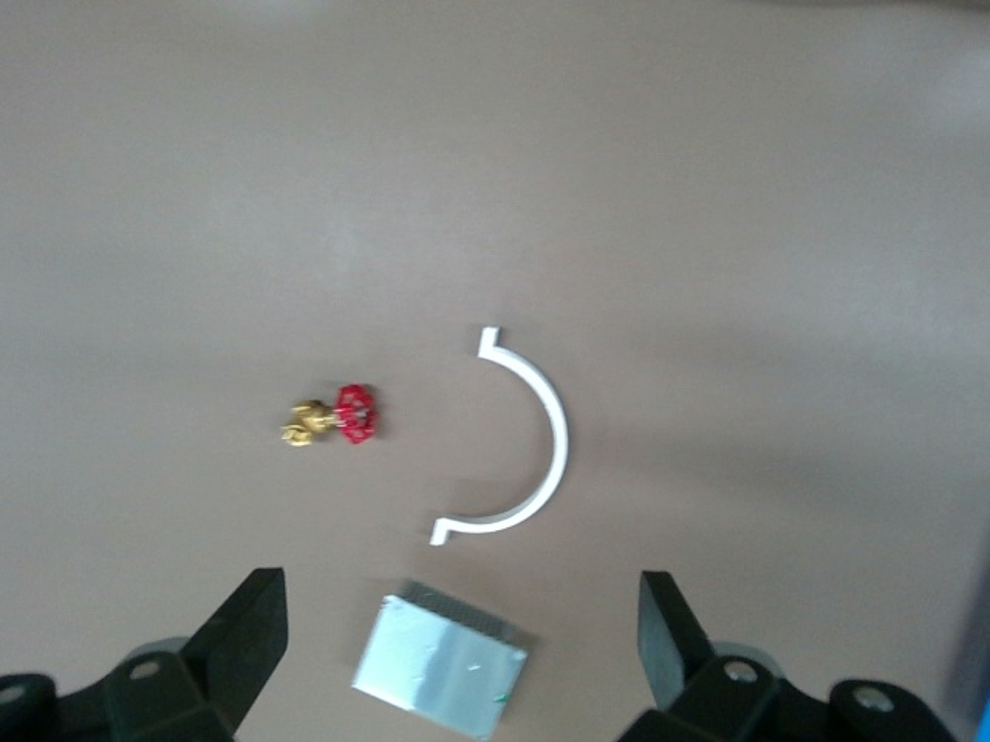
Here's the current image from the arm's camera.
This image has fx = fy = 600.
1. How far are the gripper fingertips from the grey box seen at (441, 657) in meters? Answer in a sentence.
The distance from the fingertips to the grey box seen at (441, 657) is 0.407m.
